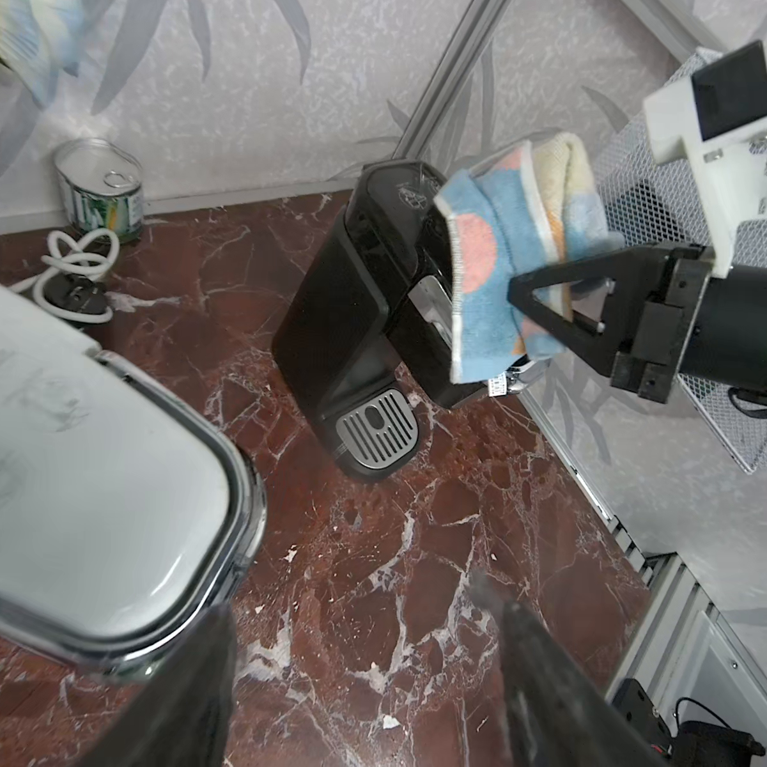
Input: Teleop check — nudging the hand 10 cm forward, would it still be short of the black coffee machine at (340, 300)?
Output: Yes
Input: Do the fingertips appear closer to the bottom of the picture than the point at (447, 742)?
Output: No
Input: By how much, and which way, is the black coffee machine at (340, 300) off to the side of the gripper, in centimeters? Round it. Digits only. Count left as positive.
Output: 2
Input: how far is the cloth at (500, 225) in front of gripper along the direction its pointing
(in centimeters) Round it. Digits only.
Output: 22
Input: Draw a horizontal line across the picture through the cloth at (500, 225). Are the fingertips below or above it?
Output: Below
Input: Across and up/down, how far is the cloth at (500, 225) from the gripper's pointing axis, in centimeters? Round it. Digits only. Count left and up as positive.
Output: -8, 5
